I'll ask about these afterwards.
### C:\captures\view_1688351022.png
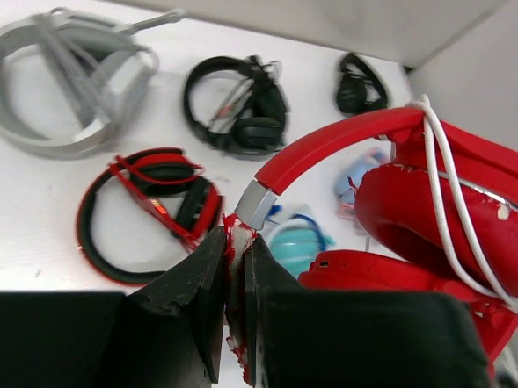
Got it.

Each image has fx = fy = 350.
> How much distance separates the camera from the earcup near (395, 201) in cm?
13.7 centimeters
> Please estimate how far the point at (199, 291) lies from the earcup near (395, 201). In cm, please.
9.1 centimeters
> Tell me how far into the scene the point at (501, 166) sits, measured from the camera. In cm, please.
12.2 centimeters
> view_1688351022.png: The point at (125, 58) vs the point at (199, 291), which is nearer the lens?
the point at (199, 291)
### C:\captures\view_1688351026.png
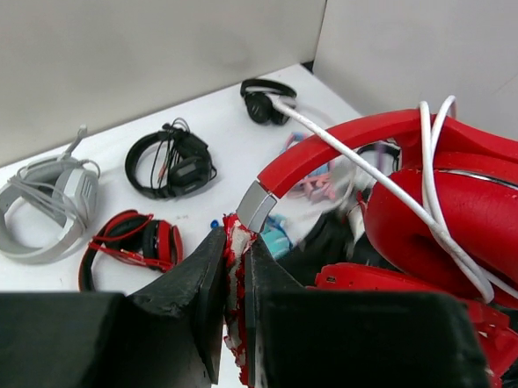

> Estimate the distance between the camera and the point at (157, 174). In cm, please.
73.9 centimeters
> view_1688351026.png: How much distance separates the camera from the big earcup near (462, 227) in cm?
11.9 centimeters
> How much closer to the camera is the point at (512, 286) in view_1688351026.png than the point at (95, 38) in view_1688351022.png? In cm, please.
29.0 centimeters
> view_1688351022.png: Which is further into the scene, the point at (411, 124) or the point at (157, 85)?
the point at (157, 85)
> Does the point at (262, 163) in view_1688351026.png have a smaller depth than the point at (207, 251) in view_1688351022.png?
no
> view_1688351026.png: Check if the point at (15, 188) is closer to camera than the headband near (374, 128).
no
